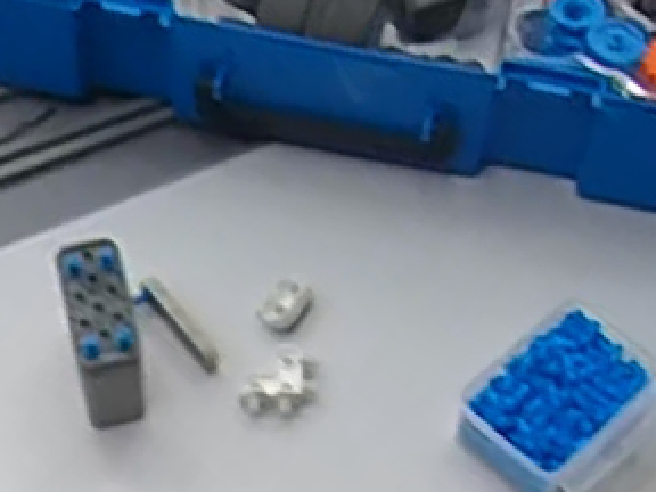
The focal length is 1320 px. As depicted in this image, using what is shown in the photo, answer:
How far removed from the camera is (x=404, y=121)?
1.924 ft

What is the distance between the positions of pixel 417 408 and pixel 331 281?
6.9 cm

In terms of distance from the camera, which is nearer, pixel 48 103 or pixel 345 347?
pixel 345 347

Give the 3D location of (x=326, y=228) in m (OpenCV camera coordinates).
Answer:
(-0.001, -0.008, 0.585)

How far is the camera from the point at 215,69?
1.921ft

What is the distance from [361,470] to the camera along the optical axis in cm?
52.3

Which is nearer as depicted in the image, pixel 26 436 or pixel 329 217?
pixel 26 436

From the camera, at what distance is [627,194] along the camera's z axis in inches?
23.27

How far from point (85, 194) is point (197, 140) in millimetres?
59

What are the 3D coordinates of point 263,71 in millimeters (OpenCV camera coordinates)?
(-29, -77, 582)

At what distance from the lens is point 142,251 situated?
0.556 metres

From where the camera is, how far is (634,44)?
575 mm

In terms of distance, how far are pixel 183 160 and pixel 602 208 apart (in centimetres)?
19.8

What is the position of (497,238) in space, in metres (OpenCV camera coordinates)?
(0.076, -0.004, 0.591)

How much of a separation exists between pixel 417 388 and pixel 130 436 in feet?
0.382

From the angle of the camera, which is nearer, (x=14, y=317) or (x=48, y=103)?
(x=14, y=317)

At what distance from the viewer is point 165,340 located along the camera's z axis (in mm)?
547

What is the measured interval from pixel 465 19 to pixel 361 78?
9.2 cm

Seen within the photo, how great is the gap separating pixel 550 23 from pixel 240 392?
22.2 cm

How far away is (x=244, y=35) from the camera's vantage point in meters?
0.572

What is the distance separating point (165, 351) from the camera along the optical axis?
1.789 ft
